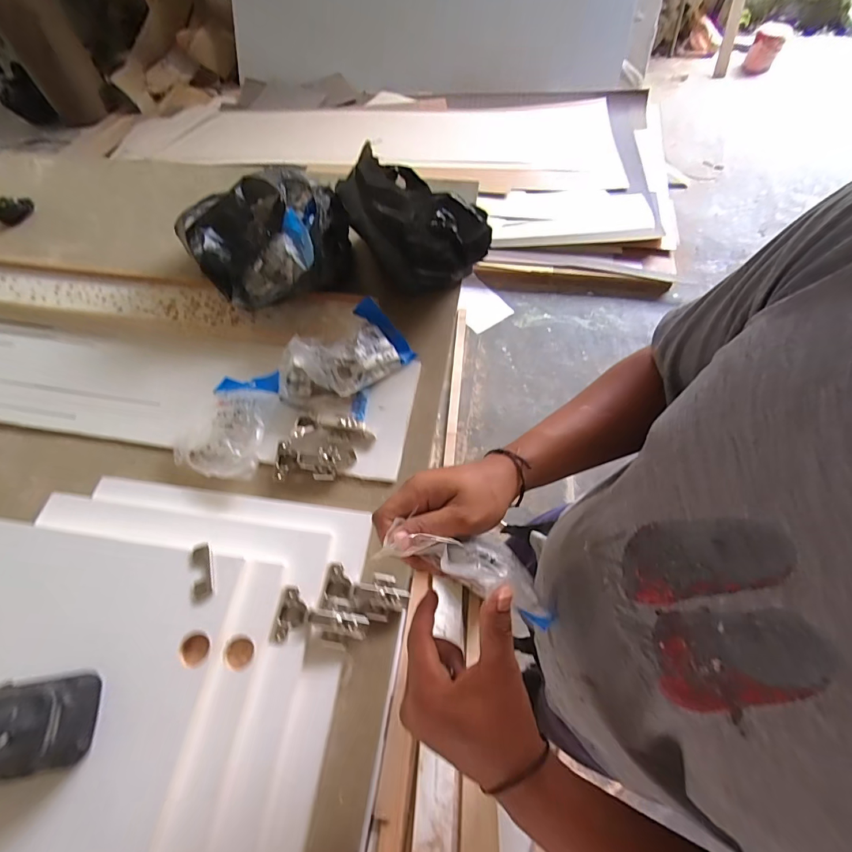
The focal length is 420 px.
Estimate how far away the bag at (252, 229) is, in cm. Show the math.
Endpoints: (190, 256), (345, 214)
True size ~ 29.4 cm
Size in pixels = sqrt((345 - 190)**2 + (256 - 214)**2) = 161 px
Distance = focal length * true size / size in pixels = 420 * 29.4 / 161 = 76.7 cm
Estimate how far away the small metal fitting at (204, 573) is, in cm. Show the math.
Endpoints: (201, 543), (204, 602)
True size ~ 7.0 cm
Size in pixels = sqrt((204 - 201)**2 + (602 - 543)**2) = 59 px
Distance = focal length * true size / size in pixels = 420 * 7.0 / 59 = 49.8 cm
